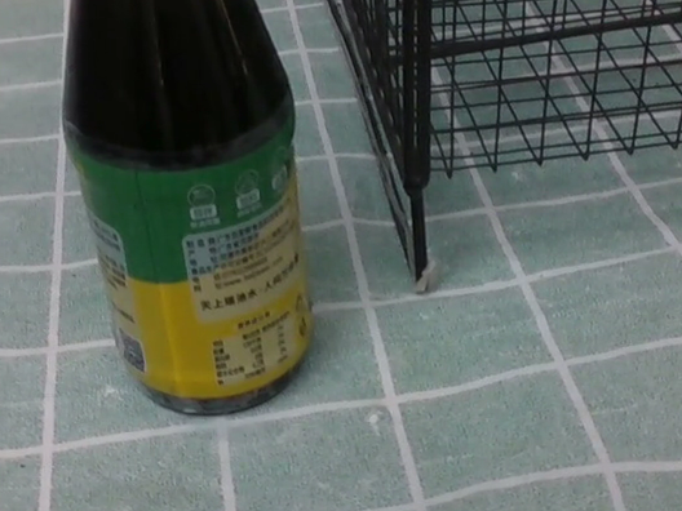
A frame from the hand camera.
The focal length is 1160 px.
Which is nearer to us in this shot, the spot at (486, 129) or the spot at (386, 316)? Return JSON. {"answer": "spot at (386, 316)"}
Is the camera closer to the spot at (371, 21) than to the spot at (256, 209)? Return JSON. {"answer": false}
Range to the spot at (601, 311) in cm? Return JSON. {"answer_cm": 34.8}
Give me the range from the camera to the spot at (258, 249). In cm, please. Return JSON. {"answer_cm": 29.5}
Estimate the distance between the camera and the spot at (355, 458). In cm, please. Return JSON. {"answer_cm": 30.9}
